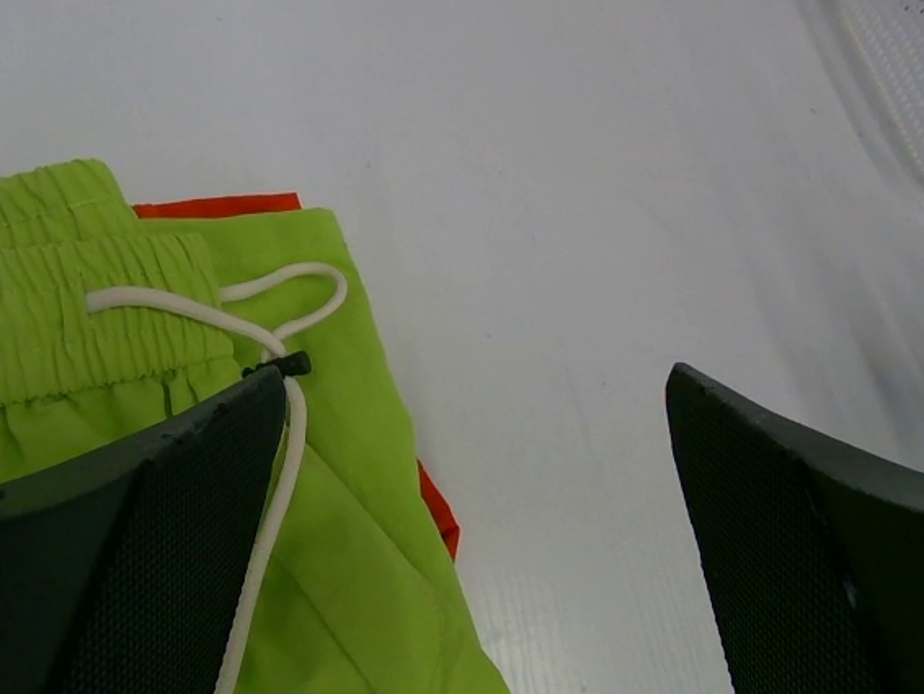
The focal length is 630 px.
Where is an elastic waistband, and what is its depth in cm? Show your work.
Location: (26, 338)
Opposite edges: (65, 244), (93, 387)
Size in pixels = √((93 − 65)² + (387 − 244)²) = 146 px
True size ≈ 4.6 cm
Distance from the camera = focal length × true size ÷ size in pixels = 630 × 4.6 ÷ 146 = 19.8 cm
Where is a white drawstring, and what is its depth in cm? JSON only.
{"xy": [124, 294], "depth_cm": 19.9}
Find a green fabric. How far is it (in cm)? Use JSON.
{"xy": [361, 608], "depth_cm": 19.4}
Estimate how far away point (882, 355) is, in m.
0.434
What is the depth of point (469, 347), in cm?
31.9
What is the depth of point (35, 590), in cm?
6.7
